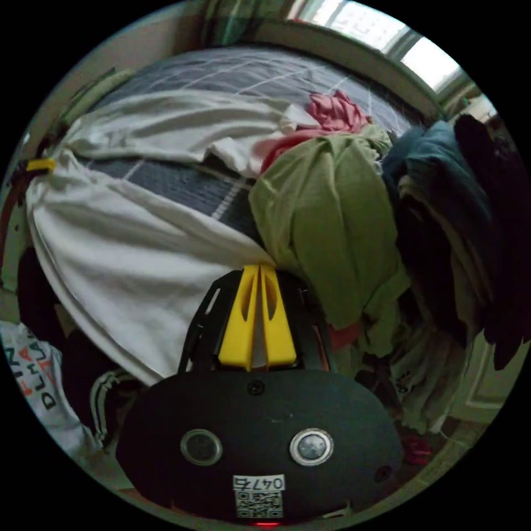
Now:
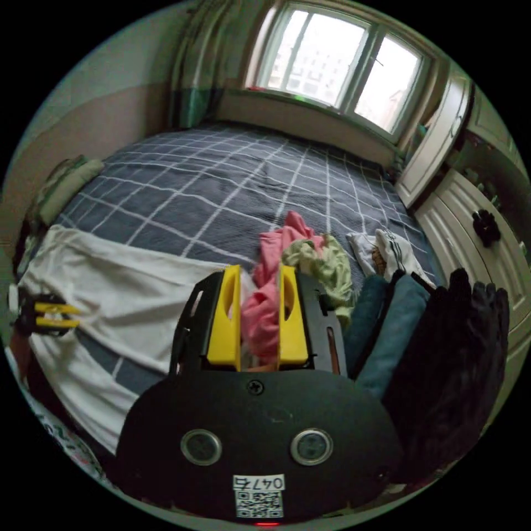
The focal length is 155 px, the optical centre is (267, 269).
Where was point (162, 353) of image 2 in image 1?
[198, 144]
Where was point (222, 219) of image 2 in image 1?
[270, 86]
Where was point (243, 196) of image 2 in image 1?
[289, 80]
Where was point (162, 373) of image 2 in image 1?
[190, 164]
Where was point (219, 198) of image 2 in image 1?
[266, 76]
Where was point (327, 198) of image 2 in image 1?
[368, 106]
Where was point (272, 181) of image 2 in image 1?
[316, 81]
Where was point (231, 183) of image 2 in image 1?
[277, 72]
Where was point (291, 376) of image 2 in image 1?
on the gripper
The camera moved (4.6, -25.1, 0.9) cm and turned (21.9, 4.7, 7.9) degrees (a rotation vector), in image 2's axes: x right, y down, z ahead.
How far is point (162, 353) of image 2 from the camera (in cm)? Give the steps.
Match in image 1: (198, 144)
Lens distortion: too large to triangulate
Estimated depth: about 22.2 cm
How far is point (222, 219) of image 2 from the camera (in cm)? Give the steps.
Match in image 1: (270, 86)
Lens distortion: too large to triangulate
Estimated depth: about 42.3 cm
